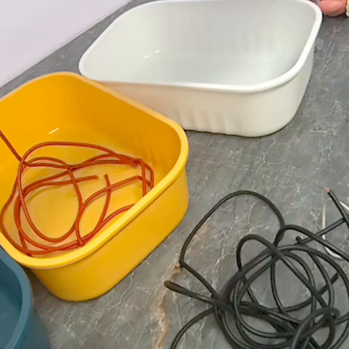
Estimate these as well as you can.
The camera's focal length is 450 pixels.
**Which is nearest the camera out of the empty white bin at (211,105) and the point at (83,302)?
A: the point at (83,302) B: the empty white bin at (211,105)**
A

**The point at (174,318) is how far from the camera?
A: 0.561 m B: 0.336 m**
B

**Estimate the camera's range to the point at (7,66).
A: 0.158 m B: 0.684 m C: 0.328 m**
B

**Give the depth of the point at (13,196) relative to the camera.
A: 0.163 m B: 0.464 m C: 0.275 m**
B

